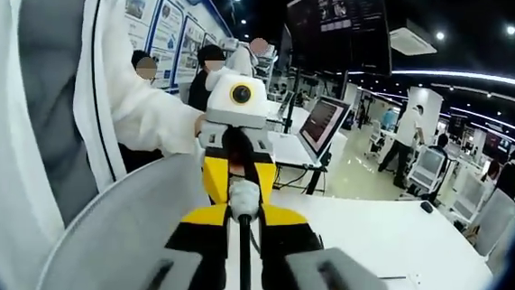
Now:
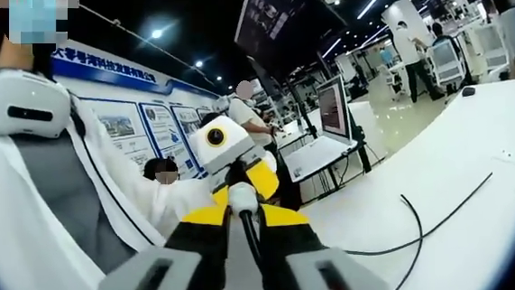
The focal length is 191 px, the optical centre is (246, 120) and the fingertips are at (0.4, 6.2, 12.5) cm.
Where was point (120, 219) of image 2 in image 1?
[86, 97]
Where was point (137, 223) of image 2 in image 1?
[100, 111]
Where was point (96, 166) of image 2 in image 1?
[95, 30]
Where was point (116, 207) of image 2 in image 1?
[89, 83]
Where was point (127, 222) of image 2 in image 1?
[90, 105]
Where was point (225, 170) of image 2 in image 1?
[222, 127]
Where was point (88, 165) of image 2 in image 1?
[88, 25]
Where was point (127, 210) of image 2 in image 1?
[98, 93]
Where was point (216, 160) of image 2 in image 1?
[221, 112]
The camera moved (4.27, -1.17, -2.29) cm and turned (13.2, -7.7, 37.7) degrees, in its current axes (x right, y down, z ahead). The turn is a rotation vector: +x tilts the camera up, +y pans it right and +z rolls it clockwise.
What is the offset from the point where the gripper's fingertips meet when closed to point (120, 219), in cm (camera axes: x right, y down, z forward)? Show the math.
Same point in image 1: (86, 97)
Lens distortion: large, but it mostly cancels out here
Without the rotation = (86, 97) rotated by (-13.2, 7.7, -37.7) degrees = (148, 229)
Shift in x = 148 - 120 = 28 px
Pixels from centre = 148 - 246 = -98 px
Depth = (focal length × move right - pixels from centre × move ahead) / shift = (191 × 4.27 - (-98) × (-2.29)) / 28 = (815.57 - 224.42) / 28 = 591.15 / 28 = 21.1 cm
Right of the camera ≈ -18.9 cm
Down from the camera ≈ 14.7 cm
From the fingertips = (right, down, depth) - fingertips = (-18.9, 14.7, 21.1) - (0.4, 6.2, 12.5) = (-19.3, 8.5, 8.6) cm
Between the fingers? no
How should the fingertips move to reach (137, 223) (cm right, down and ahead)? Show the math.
Same point in image 1: (100, 111)
Lens distortion: large, but it mostly cancels out here
Without the rotation = (100, 111) rotated by (-13.2, 7.7, -37.7) degrees = (165, 234)
Shift in x = 165 - 137 = 28 px
Pixels from centre = 165 - 246 = -81 px
Depth = (focal length × move right - pixels from centre × move ahead) / shift = (191 × 4.27 - (-81) × (-2.29)) / 28 = (815.57 - 185.49) / 28 = 630.08 / 28 = 22.5 cm
Right of the camera ≈ -16.6 cm
Down from the camera ≈ 15.7 cm
From the fingertips = (right, down, depth) - fingertips = (-16.6, 15.7, 22.5) - (0.4, 6.2, 12.5) = (-17.0, 9.5, 10.0) cm
Between the fingers? no
